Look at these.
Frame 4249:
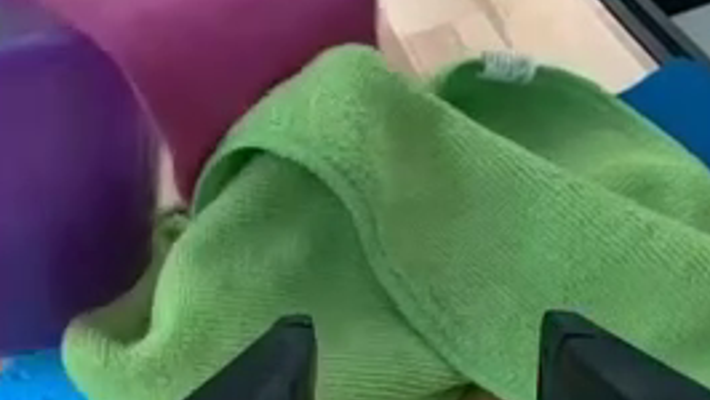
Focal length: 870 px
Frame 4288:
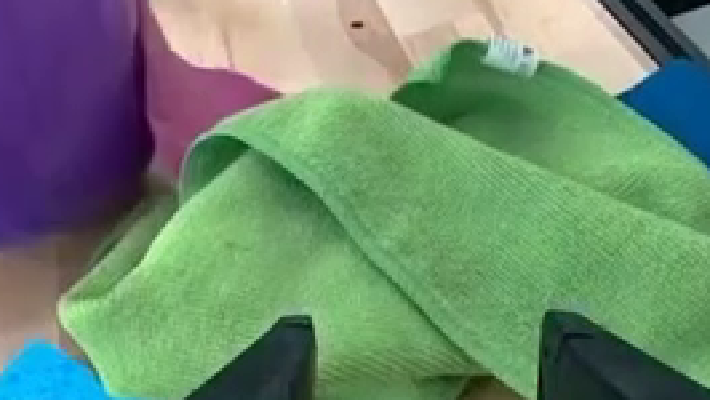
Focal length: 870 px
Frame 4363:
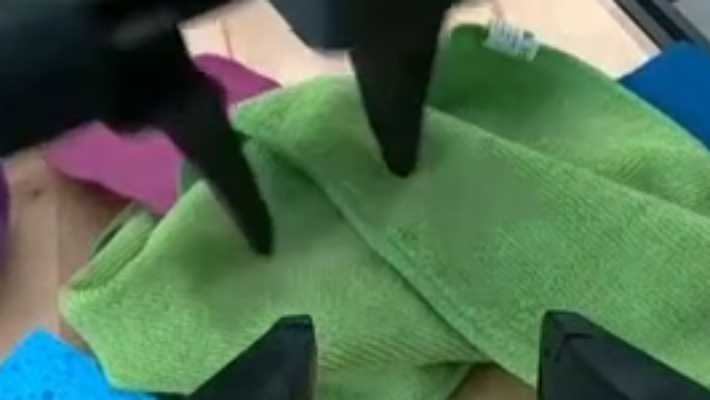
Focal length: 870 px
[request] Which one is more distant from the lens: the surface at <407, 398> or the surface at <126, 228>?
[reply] the surface at <126, 228>
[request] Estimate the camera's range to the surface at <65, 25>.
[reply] around 20.0 cm
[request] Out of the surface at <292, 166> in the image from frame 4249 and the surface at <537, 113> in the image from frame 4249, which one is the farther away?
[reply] the surface at <537, 113> in the image from frame 4249
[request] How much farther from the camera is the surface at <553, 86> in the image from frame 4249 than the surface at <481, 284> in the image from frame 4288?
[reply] 4.9 cm
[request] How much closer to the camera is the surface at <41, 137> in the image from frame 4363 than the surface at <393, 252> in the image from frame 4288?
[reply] 7.6 cm
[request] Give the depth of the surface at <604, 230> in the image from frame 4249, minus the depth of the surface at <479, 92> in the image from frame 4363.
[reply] -5.9 cm
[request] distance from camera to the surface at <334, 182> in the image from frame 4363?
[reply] around 28.1 cm
